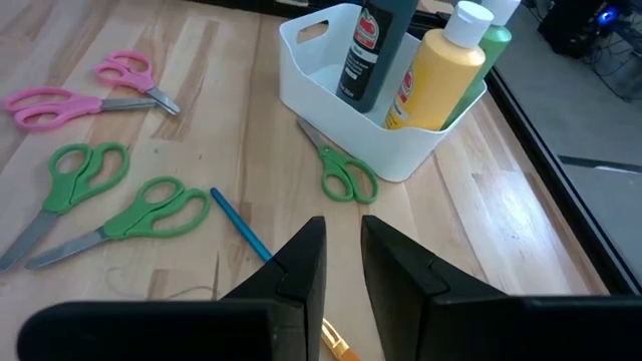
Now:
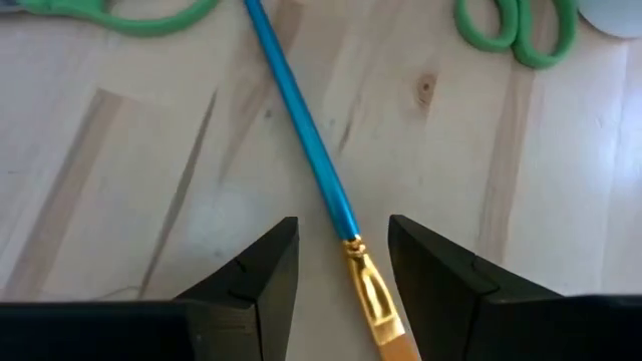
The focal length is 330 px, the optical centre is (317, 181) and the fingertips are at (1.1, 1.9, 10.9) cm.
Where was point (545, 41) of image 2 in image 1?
[367, 190]
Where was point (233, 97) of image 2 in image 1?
[227, 255]
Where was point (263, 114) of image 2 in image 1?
[245, 259]
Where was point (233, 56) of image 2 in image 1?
[222, 236]
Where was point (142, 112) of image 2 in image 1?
[181, 275]
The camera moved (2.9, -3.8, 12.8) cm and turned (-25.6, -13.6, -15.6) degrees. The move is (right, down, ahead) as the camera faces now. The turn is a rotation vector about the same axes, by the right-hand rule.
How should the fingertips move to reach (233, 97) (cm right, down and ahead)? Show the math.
Match in image 1: (227, 255)
Lens distortion: small
With the camera's turn undone = (227, 255) rotated by (25.6, 13.6, 15.6) degrees = (311, 90)
Shift in x = 311 - 233 = 78 px
Pixels from centre = 311 - 317 = -6 px
Depth = (focal length * move right - pixels from centre * move ahead) / shift = (330 * 2.9 - (-6) * 12.8) / 78 = (957 - (-76.8)) / 78 = 1033.8 / 78 = 13.3 cm
Right of the camera = (x - centre x) * depth / focal length = (233 - 317) * 13.3 / 330 = -3.4 cm
Down from the camera = (y - centre y) * depth / focal length = (97 - 181) * 13.3 / 330 = -3.4 cm
Offset = (right, down, depth) - fingertips = (-3.4, -3.4, 13.3) - (1.1, 1.9, 10.9) = (-4.5, -5.3, 2.4) cm
Would closing now pinch that exact spot? no
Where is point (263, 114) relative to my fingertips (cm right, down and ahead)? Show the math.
Match in image 1: (245, 259)
Lens distortion: small
With the camera's turn undone = (245, 259) rotated by (25.6, 13.6, 15.6) degrees = (327, 99)
Shift in x = 327 - 263 = 64 px
Pixels from centre = 327 - 317 = 10 px
Depth = (focal length * move right - pixels from centre * move ahead) / shift = (330 * 2.9 - 10 * 12.8) / 64 = (957 - 128) / 64 = 829 / 64 = 13.0 cm
Right of the camera = (x - centre x) * depth / focal length = (263 - 317) * 13.0 / 330 = -2.1 cm
Down from the camera = (y - centre y) * depth / focal length = (114 - 181) * 13.0 / 330 = -2.6 cm
Offset = (right, down, depth) - fingertips = (-2.1, -2.6, 13.0) - (1.1, 1.9, 10.9) = (-3.2, -4.5, 2.1) cm
Would closing now pinch that exact spot? no
